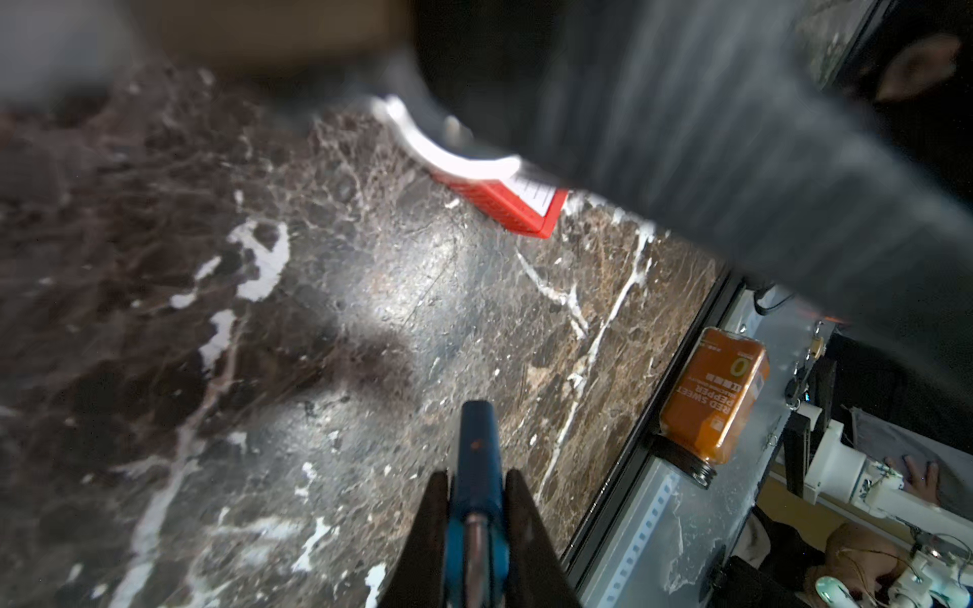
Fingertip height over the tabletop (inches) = 1.8
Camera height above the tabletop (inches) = 4.2
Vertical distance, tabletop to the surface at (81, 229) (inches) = 0.0
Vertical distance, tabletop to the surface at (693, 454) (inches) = 1.2
